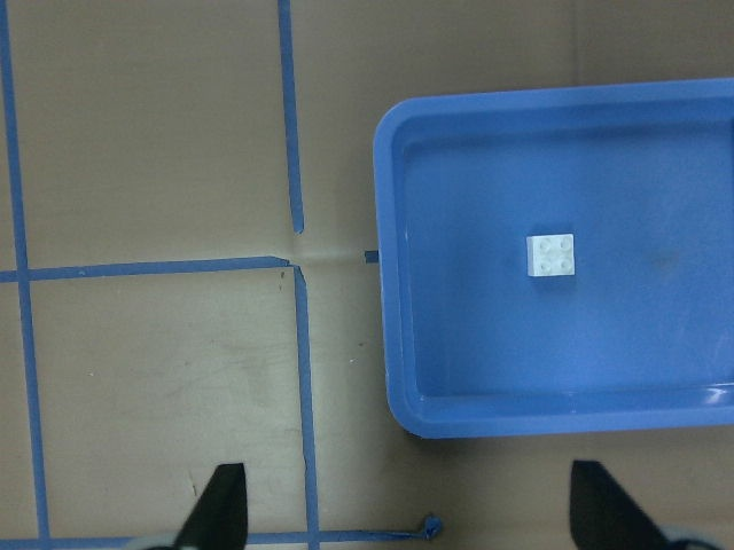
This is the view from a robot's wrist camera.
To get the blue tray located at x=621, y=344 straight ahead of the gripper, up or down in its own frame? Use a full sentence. To aim directly at the blue tray located at x=621, y=344, the end effector must shift, in its own frame, down.
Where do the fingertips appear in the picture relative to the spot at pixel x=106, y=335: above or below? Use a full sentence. In the picture, the fingertips are below the spot at pixel x=106, y=335.
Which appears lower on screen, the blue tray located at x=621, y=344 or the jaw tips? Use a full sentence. The jaw tips are lower in the 2D image.
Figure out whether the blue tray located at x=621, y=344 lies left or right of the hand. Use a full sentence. The side of the gripper that the blue tray located at x=621, y=344 is on is the right.
